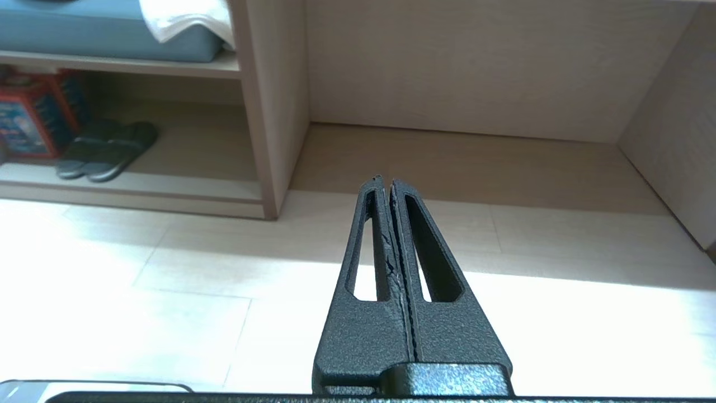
(1) is the surface at (362, 148) more distant from the lens than the surface at (649, 298)
True or false?
Solution: true
(2) Of the surface at (144, 19) and the surface at (234, 97), which sits deeper in the scene?
Solution: the surface at (234, 97)
(3) Quick one: depth of the surface at (651, 188)? Use centimetres.
Solution: 119.7 cm
(4) Estimate the distance that separates the surface at (651, 188) and the surface at (234, 97). Use centimetres.
Solution: 149.6 cm
(5) How far off is the surface at (308, 315) from whoever took this picture? Use centimetres.
Solution: 82.5 cm
(6) I want to know how far the surface at (53, 66) is from the camera. Use centimetres.
Solution: 76.4 cm
(7) How far is the surface at (144, 19) to the surface at (53, 66)? Use centimetres.
Solution: 24.2 cm
